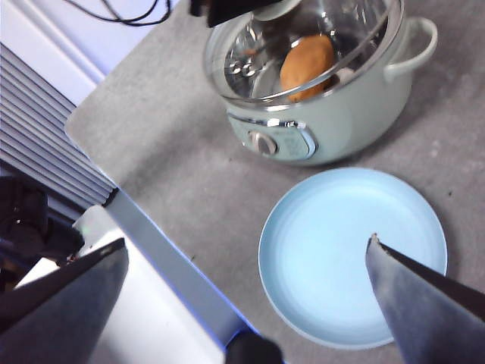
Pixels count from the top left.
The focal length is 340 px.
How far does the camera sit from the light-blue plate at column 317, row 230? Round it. 42 centimetres
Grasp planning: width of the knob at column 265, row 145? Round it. 4 centimetres
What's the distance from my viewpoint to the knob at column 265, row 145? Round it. 42 centimetres
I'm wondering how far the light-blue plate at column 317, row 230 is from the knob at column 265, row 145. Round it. 12 centimetres
